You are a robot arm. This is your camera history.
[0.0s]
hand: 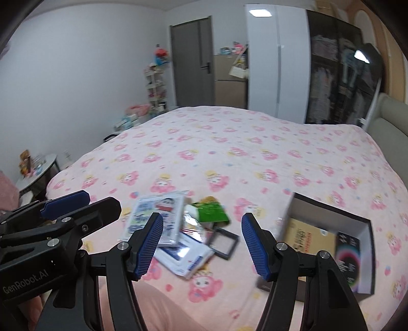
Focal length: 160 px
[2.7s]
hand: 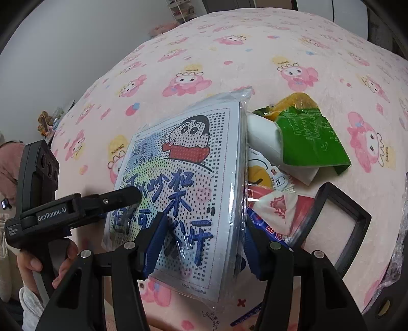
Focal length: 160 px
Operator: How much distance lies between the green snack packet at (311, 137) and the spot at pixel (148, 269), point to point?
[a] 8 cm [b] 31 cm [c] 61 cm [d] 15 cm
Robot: [d] 15 cm
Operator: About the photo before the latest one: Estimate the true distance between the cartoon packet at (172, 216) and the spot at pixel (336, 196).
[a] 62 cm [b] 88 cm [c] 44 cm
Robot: [a] 62 cm
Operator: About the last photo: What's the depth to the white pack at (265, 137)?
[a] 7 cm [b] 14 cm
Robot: [b] 14 cm
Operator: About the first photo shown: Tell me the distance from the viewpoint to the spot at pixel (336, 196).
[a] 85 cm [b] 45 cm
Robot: [b] 45 cm
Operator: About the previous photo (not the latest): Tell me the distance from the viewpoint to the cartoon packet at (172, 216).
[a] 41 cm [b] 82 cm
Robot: [a] 41 cm
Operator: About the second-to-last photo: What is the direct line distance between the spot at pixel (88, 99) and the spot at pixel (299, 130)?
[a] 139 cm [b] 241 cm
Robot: [b] 241 cm
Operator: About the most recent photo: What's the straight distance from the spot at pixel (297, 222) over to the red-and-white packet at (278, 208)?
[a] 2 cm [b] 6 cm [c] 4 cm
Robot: [a] 2 cm
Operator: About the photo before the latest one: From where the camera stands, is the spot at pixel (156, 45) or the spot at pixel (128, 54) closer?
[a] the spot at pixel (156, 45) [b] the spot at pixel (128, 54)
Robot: [b] the spot at pixel (128, 54)
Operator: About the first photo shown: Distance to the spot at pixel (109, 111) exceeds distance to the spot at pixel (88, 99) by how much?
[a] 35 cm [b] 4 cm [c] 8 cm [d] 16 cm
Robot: [a] 35 cm
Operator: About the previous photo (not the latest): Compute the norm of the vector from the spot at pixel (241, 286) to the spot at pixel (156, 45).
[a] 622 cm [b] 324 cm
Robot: [b] 324 cm
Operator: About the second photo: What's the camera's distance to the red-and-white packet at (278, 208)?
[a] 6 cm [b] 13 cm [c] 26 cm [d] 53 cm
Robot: [b] 13 cm
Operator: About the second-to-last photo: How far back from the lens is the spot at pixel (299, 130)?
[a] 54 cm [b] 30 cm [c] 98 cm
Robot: [c] 98 cm
